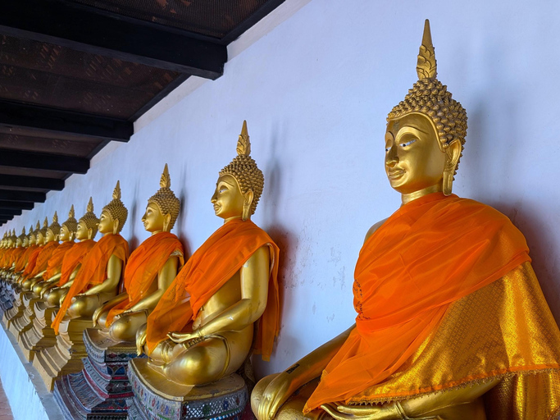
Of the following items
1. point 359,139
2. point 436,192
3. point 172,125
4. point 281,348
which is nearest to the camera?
point 436,192

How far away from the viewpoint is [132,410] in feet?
7.11

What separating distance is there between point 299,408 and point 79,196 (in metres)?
6.62

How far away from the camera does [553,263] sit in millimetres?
1242

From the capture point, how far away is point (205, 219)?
3.14m

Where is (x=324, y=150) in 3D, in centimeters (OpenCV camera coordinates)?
(19, -26, 215)

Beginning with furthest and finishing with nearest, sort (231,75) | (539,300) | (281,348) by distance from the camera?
(231,75)
(281,348)
(539,300)

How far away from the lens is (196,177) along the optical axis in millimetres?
3346

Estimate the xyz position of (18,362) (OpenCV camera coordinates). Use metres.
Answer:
(-2.27, 1.32, 4.31)

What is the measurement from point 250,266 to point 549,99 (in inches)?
51.2

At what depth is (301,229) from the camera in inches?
88.8

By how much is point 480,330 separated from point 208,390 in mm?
1120

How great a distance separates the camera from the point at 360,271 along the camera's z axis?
1.34 m

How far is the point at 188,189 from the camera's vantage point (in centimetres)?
347

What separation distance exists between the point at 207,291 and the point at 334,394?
106 centimetres

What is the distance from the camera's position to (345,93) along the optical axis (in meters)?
2.06

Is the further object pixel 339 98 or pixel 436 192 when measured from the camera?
pixel 339 98

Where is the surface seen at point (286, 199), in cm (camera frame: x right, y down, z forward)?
(3, -5, 241)

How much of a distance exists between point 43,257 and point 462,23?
6303 mm

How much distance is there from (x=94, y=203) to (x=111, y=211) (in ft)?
7.14

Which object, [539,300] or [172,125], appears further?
[172,125]

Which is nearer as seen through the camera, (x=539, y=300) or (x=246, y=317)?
(x=539, y=300)

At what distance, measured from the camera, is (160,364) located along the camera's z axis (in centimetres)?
212
